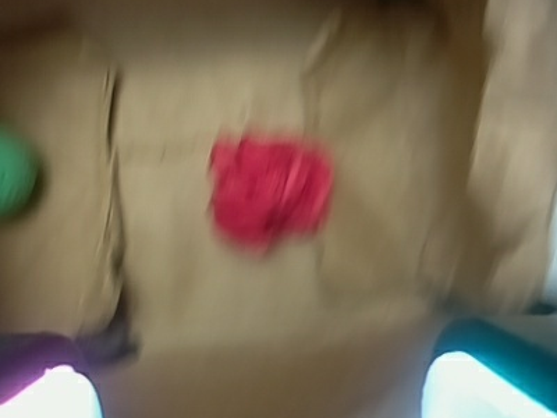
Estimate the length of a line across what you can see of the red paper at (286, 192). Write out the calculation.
Actual span ≈ 5.6 cm
Edge pixels: (212, 192), (330, 192)
Span in pixels = 330 - 212 = 118 px
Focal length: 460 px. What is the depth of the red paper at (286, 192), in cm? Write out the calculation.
Distance = focal length × actual span / span in pixels = 460 × 5.6 / 118 = 21.8 cm
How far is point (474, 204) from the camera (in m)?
0.150
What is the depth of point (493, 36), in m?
0.135
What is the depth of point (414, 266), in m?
0.242
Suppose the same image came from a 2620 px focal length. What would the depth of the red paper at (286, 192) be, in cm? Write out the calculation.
Distance = focal length × actual span / span in pixels = 2620 × 5.6 / 118 = 124.3 cm
